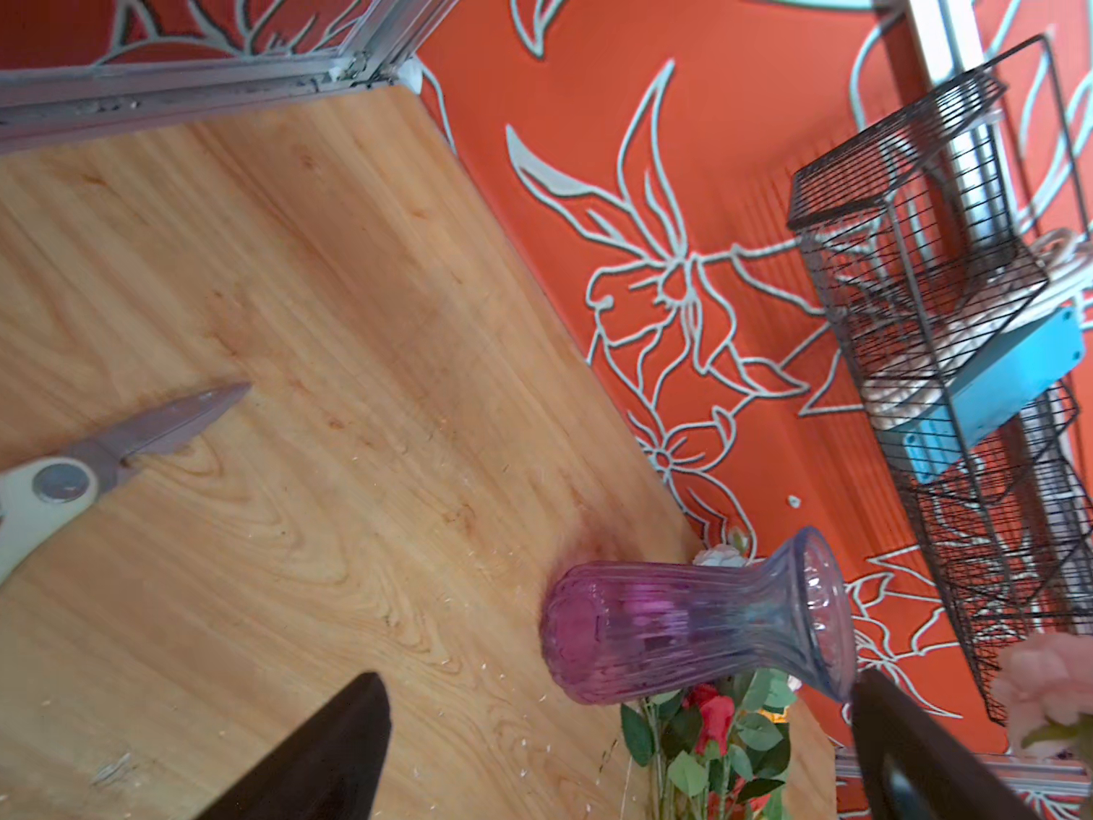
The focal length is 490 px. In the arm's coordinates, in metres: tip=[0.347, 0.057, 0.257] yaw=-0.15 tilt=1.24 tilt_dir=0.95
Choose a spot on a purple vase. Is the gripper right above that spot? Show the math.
Purple vase: at (645, 628)
Where the gripper would land: (178, 720)
Error right in the image: about 0.226 m
Error up in the image: about 0.054 m
Image right, in the arm's axes = (cos(yaw), sin(yaw)) = (cos(-0.15), sin(-0.15)) = (0.989, -0.149)
Image up, in the arm's axes = (-sin(yaw), cos(yaw)) = (0.149, 0.989)
Move = error right * image right + error up * image up = 0.226 * (0.989, -0.149) + 0.054 * (0.149, 0.989) = (0.232, 0.020) m
Target = tip + move = (0.347, 0.057) + (0.232, 0.020) = (0.579, 0.077) m
Length of the move = sqrt(0.232^2 + 0.020^2) = 0.233 m
Lined up (within 0.02 m)? 0.233 >= 0.02, so no
